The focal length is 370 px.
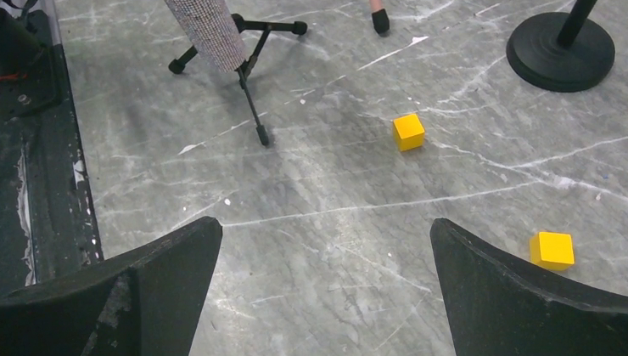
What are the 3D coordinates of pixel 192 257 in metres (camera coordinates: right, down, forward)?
(-0.041, 0.027, 0.128)

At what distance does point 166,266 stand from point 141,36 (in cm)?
51.5

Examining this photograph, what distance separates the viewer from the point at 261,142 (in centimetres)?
40.6

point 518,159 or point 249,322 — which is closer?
point 249,322

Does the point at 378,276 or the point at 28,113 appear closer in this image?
the point at 378,276

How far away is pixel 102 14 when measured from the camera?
0.565 metres

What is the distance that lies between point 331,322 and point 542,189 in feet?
0.766

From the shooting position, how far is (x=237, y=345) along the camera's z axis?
32.0cm

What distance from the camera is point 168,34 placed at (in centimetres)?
52.1

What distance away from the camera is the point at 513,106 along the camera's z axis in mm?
382

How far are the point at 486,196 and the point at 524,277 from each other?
0.285m

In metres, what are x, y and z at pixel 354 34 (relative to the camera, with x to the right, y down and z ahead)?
(0.052, -0.182, 0.467)

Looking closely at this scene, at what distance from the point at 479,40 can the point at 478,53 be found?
0.022m

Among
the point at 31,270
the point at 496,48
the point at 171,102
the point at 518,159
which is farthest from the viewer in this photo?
the point at 171,102

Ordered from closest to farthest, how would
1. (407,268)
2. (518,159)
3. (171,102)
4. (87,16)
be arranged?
(407,268)
(518,159)
(171,102)
(87,16)

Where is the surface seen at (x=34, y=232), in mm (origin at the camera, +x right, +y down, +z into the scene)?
(-293, 57, 402)

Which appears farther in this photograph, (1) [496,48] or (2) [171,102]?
(2) [171,102]

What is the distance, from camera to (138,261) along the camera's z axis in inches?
3.89

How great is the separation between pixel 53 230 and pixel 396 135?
373 millimetres

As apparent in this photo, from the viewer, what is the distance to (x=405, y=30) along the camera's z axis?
0.457 meters

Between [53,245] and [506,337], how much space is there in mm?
442

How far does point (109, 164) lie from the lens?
1.421 ft

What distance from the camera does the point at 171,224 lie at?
15.12 inches
